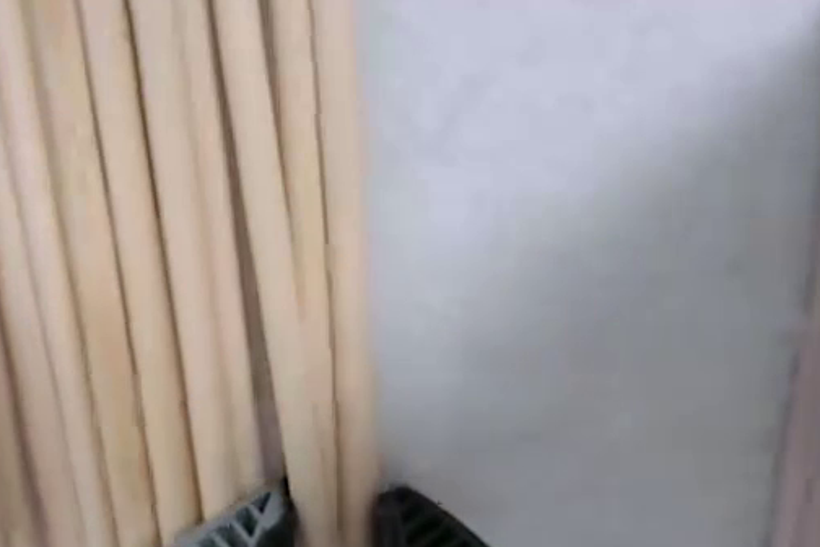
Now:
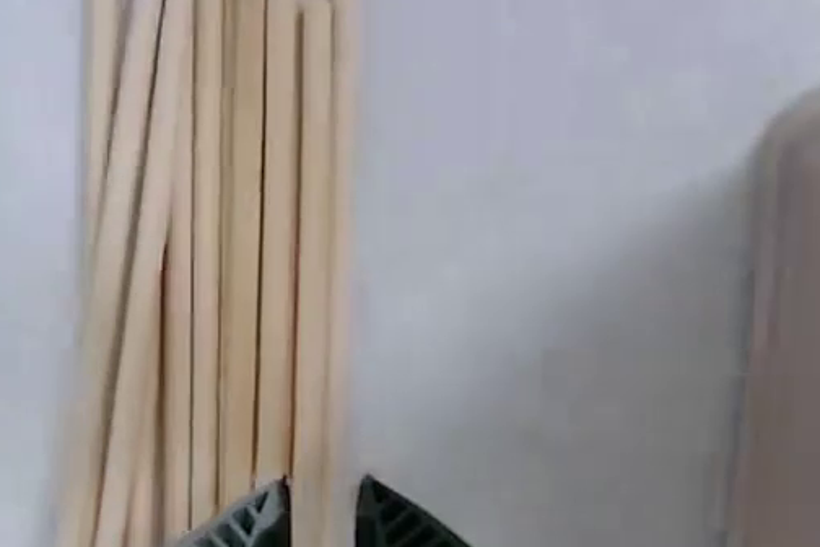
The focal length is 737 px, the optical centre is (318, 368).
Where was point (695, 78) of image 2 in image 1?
out of view
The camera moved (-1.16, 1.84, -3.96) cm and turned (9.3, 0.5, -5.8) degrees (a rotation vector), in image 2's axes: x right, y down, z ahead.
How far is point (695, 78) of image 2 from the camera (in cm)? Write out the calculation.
In image 1: out of view, so can't triangulate
Depth by eye ≈ 13.3 cm
